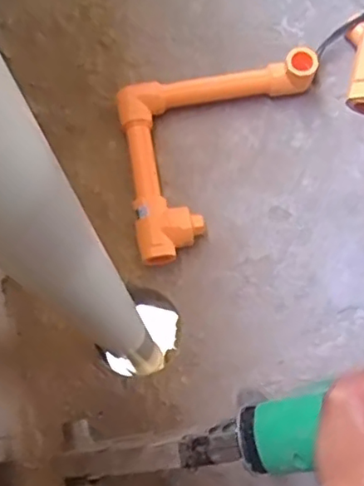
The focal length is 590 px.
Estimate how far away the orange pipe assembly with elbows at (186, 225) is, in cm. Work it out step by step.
Edges: (117, 111), (318, 66)
Real span ≈ 22.1 cm
Span in the image = √((318 - 117)² + (111 - 66)²) = 206 px
Depth = focal length × real span / span in the image = 590 × 22.1 / 206 = 63.3 cm
